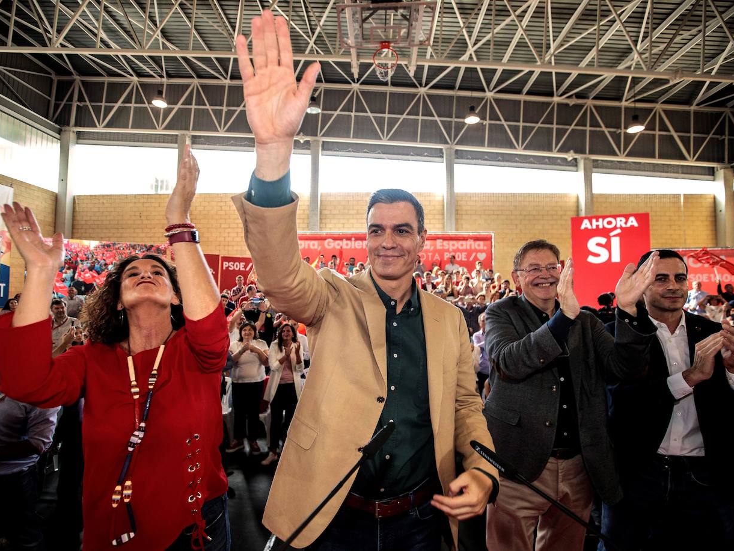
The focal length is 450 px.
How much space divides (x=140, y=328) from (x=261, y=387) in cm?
376

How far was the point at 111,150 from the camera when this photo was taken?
47.6 ft

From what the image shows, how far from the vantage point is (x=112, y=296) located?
1743 millimetres

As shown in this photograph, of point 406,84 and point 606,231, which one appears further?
point 406,84

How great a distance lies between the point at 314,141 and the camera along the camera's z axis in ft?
45.9

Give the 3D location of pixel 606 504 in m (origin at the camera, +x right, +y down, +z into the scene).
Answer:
(1.16, 1.11, 2.23)

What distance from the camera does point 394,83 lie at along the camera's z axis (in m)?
14.1

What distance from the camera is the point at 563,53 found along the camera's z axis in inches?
481

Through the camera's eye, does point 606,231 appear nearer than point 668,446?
No

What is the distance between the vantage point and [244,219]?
1098 mm

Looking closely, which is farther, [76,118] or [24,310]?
[76,118]

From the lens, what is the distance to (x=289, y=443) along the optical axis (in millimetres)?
1376

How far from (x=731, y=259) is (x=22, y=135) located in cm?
1900

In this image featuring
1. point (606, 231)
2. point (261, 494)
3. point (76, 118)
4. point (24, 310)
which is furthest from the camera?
point (76, 118)

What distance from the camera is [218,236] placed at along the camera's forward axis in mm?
14306

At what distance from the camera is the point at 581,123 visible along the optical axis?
14364mm

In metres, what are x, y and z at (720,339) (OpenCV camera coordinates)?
(1.54, 0.28, 2.02)

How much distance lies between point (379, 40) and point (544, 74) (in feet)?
25.4

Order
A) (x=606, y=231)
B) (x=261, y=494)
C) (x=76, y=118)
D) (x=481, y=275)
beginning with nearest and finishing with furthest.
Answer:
(x=261, y=494)
(x=606, y=231)
(x=481, y=275)
(x=76, y=118)

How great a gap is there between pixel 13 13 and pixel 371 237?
38.7 feet

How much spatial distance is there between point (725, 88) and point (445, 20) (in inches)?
361

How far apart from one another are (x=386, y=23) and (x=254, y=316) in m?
5.33

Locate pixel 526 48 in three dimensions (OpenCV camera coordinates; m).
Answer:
(4.23, -6.01, 12.11)
